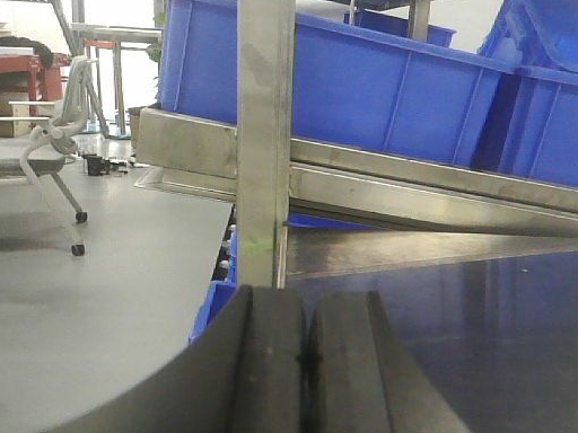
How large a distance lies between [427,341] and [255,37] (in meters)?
0.372

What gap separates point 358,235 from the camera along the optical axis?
673mm

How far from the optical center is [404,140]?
76.1 cm

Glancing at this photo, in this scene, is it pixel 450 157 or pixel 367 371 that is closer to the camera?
pixel 367 371

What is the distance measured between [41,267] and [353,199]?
6.611 ft

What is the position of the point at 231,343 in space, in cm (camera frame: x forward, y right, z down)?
(9.2, -0.9, 2.1)

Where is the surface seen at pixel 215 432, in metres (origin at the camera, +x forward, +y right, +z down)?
(0.069, -0.009, 0.026)

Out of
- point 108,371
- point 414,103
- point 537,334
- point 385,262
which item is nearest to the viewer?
point 537,334

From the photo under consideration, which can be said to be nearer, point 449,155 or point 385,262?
point 385,262

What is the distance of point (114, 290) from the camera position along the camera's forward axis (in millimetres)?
2185

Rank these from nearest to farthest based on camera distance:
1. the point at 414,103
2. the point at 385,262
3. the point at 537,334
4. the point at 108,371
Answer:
1. the point at 537,334
2. the point at 385,262
3. the point at 414,103
4. the point at 108,371

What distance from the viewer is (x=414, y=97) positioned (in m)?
0.743

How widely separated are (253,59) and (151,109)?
159mm

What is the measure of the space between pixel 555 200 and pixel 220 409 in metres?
0.751

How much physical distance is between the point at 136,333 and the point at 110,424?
1.929 m

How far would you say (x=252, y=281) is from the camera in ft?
2.267

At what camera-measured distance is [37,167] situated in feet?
7.567

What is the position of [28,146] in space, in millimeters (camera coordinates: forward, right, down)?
(2321, -1071, -292)

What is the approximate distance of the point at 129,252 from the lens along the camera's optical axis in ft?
8.342

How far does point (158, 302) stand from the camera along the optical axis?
210.4 cm

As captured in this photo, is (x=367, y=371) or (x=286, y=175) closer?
(x=367, y=371)

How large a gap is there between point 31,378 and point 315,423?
1790mm

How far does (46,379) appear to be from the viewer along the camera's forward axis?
5.388 ft
